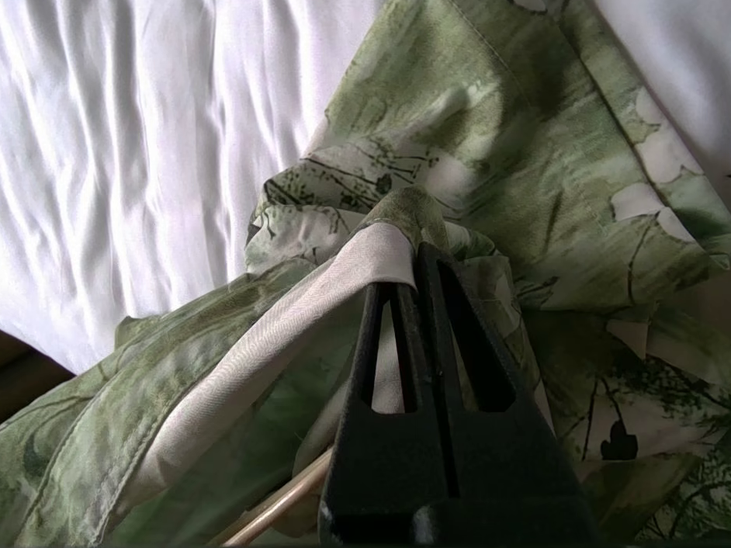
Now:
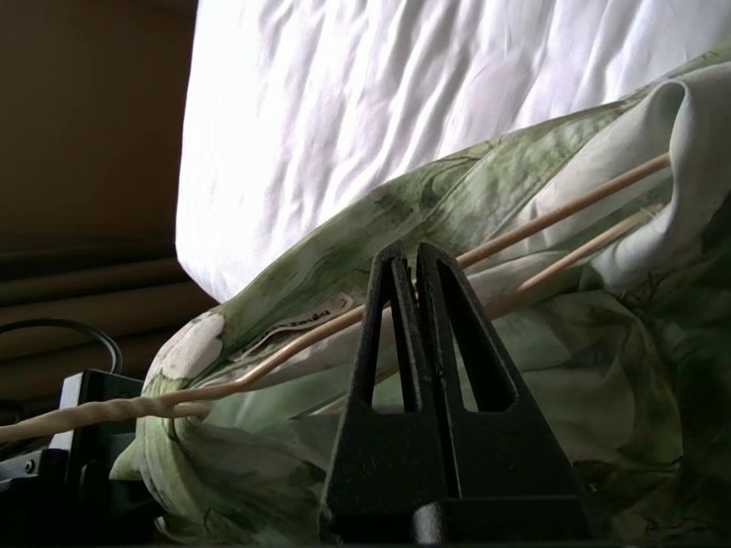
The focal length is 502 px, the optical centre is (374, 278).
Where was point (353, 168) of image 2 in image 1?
[68, 180]
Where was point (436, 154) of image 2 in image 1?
[141, 149]
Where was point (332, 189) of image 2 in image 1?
[60, 209]
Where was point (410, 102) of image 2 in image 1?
[84, 81]
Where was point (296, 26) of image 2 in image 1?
out of view
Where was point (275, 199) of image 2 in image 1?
[12, 233]
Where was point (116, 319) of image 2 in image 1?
out of view
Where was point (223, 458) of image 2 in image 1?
out of view
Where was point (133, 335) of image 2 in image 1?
[14, 363]
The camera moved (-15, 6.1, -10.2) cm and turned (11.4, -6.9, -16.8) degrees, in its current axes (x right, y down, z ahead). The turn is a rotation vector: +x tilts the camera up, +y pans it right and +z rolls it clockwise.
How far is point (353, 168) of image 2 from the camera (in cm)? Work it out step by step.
In image 1: (68, 180)
Lens distortion: small
With the camera's turn undone = (68, 180) rotated by (-11.4, 6.9, 16.8) degrees = (176, 215)
Parallax in x = 176 - 353 = -177 px
Pixels from centre = 176 - 374 = -198 px
Depth = (focal length * move right - pixels from centre * move ahead) / parallax = (502 * (-15) - (-198) * (-10.2)) / (-177) = (-7530 - 2019.6) / (-177) = -9549.6 / (-177) = 54.0 cm
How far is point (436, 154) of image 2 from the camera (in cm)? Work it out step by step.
In image 1: (141, 149)
Lens distortion: small
With the camera's turn undone = (141, 149) rotated by (-11.4, 6.9, 16.8) degrees = (247, 206)
Parallax in x = 247 - 436 = -189 px
Pixels from centre = 247 - 374 = -127 px
Depth = (focal length * move right - pixels from centre * move ahead) / parallax = (502 * (-15) - (-127) * (-10.2)) / (-189) = (-7530 - 1295.4) / (-189) = -8825.4 / (-189) = 46.7 cm
